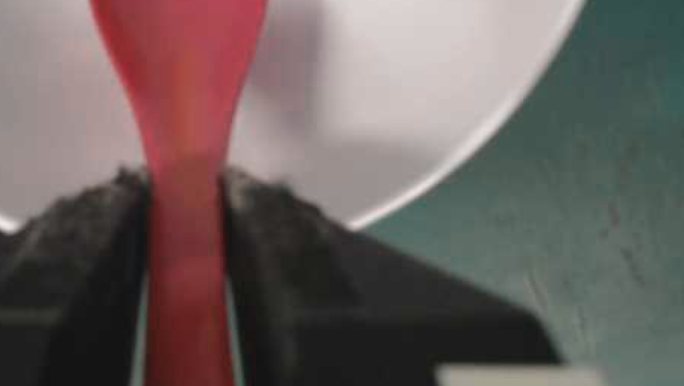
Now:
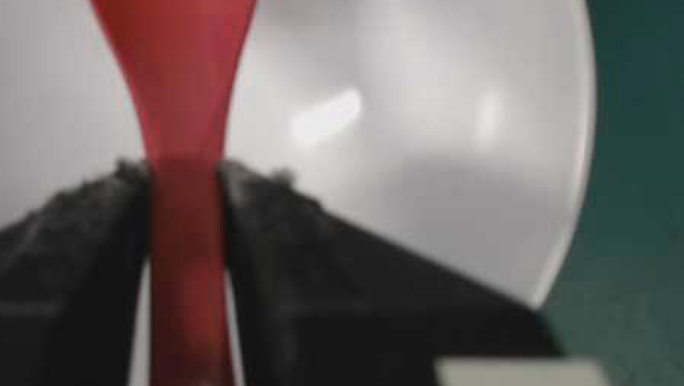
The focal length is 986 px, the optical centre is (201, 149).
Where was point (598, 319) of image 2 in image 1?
[627, 41]
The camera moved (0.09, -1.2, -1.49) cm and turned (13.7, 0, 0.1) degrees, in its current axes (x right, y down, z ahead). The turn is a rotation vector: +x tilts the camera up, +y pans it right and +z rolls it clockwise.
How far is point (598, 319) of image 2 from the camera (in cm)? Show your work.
In image 1: (627, 41)
Lens distortion: small
With the camera's turn undone = (627, 41) rotated by (-13.7, 0, -0.1) degrees = (628, 277)
Shift in y = 277 - 319 = -42 px
Pixels from centre = 277 - 149 = 128 px
Depth = (focal length × move down - pixels from centre × move ahead) / shift = (986 × (-1.2) - 128 × (-1.49)) / (-42) = (-1183.2 - (-190.72)) / (-42) = -992.48 / (-42) = 23.6 cm
